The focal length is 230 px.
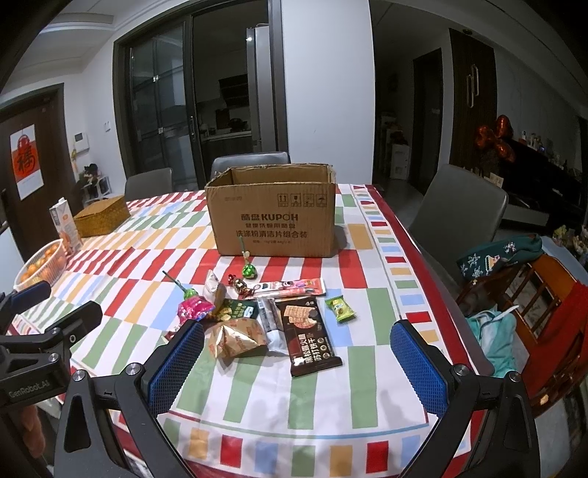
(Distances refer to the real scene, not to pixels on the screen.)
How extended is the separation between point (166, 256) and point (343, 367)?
43.8cm

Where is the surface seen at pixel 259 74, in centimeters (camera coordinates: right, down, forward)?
(-28.3, -133.9, 128.6)

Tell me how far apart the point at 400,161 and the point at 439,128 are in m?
1.07

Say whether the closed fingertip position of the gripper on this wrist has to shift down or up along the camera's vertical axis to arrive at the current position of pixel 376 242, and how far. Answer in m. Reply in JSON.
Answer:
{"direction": "up", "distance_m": 0.060}

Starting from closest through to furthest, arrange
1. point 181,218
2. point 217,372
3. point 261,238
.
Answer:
point 217,372 → point 261,238 → point 181,218

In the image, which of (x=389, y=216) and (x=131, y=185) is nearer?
(x=389, y=216)

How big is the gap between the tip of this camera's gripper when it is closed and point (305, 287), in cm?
22.3

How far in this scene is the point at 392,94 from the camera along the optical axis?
2787mm

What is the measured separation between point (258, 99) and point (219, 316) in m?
1.70

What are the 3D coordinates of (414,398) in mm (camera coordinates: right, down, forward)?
(134, 166, 194)

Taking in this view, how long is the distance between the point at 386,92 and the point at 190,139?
3.24 m

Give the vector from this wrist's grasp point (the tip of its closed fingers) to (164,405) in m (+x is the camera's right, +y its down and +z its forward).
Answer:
(-0.050, 0.020, -0.070)

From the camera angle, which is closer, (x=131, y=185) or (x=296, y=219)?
(x=296, y=219)

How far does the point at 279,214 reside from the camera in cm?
38.2

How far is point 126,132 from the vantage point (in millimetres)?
1402

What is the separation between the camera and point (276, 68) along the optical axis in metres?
1.11

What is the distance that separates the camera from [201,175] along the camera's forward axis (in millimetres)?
1670

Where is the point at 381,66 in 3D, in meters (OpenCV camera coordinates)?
(1.388, -3.065, 2.581)

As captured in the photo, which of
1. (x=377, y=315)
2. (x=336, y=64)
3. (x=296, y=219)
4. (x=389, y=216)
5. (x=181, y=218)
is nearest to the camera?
(x=377, y=315)

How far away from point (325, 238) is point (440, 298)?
0.23 meters

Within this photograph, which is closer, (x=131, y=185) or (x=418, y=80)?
(x=131, y=185)

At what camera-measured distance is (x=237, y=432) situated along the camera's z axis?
0.18 meters

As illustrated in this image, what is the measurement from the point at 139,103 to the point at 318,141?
1634mm

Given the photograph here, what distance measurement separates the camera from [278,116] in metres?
1.31

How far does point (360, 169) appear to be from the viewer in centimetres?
147.7

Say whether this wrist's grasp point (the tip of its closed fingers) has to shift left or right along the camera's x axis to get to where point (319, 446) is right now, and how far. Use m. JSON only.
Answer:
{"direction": "right", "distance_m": 0.021}

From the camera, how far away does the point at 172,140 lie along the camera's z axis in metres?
1.52
